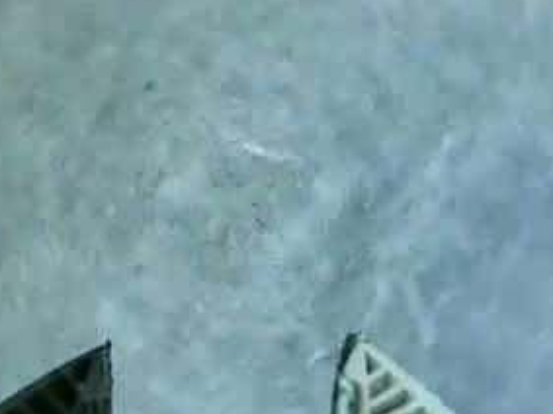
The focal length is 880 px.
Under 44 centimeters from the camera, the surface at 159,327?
yes
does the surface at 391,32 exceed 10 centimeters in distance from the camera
yes
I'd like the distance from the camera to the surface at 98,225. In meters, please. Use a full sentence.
From the viewpoint of this photo, the surface at 98,225 is 0.228 meters away.
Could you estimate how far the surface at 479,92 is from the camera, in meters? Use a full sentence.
The depth of the surface at 479,92 is 0.215 meters.
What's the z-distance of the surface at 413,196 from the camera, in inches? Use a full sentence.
Looking through the camera, the surface at 413,196 is about 8.6 inches away.
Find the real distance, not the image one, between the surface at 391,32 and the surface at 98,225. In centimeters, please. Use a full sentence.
In the real scene, the surface at 391,32 and the surface at 98,225 are separated by 8.7 centimeters, point to point.
